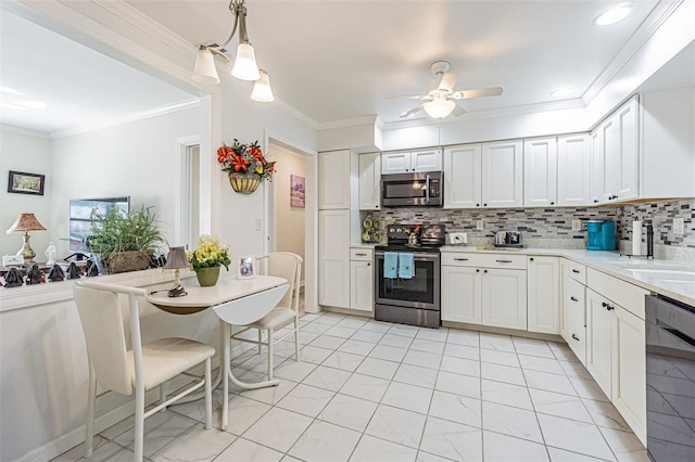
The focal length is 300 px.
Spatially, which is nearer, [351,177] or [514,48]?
[514,48]

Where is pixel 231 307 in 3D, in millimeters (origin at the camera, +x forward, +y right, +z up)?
(1749, -671, -444)

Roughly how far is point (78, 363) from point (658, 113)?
400 cm

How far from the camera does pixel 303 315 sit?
3.98 meters

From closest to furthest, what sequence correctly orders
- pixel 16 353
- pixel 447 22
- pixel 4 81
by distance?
1. pixel 16 353
2. pixel 447 22
3. pixel 4 81

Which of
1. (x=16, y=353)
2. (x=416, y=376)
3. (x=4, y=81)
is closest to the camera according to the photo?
(x=16, y=353)

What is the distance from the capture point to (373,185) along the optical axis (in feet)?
13.4

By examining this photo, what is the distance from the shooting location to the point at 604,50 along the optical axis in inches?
88.5

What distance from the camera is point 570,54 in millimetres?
2316

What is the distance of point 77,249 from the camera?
398 centimetres

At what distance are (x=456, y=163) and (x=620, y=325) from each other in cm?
240

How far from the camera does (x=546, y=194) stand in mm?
3332

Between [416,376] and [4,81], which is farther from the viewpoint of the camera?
[4,81]

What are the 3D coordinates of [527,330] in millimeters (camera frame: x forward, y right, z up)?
(3113, 1855, -1026)

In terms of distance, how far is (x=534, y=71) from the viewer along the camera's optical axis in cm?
258

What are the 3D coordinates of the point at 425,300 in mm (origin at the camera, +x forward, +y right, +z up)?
(3490, 899, -811)

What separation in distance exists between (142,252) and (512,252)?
334 centimetres

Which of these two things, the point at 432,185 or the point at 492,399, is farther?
the point at 432,185

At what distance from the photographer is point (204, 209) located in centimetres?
241

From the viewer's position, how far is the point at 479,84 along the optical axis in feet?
9.31

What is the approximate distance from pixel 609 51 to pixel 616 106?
45 cm

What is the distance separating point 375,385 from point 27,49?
3.69m

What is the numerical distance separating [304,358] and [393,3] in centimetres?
273
